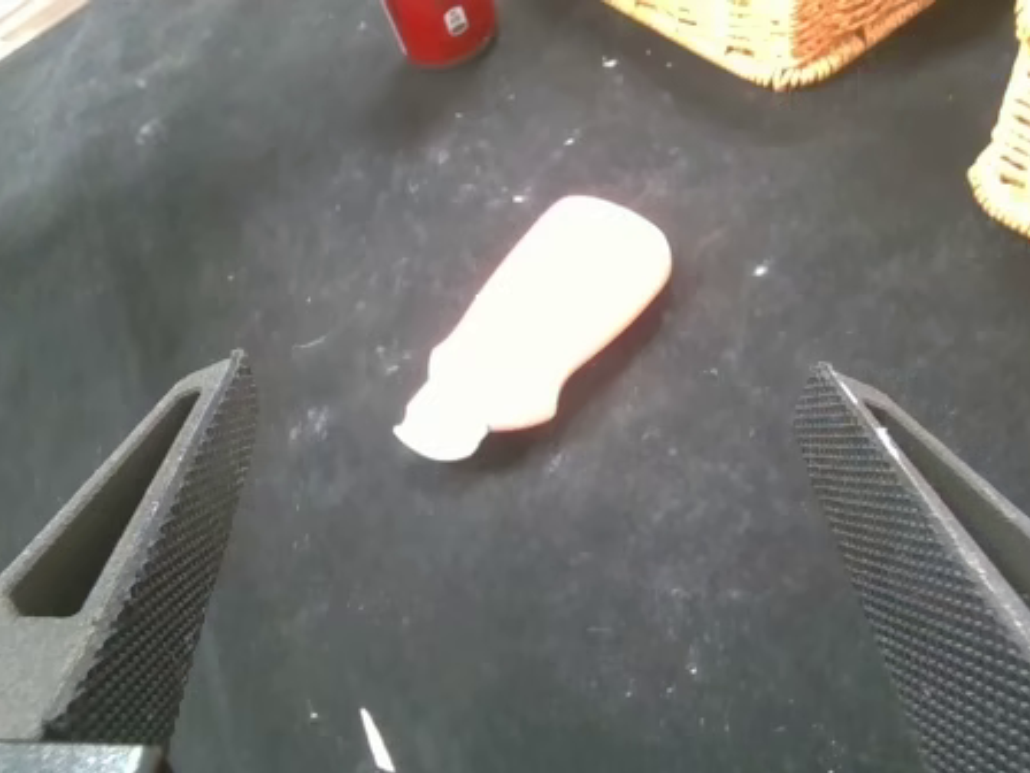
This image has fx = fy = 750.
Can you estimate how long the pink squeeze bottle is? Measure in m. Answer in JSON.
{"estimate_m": 0.120}

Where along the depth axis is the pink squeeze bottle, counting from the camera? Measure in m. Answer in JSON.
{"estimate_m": 0.272}

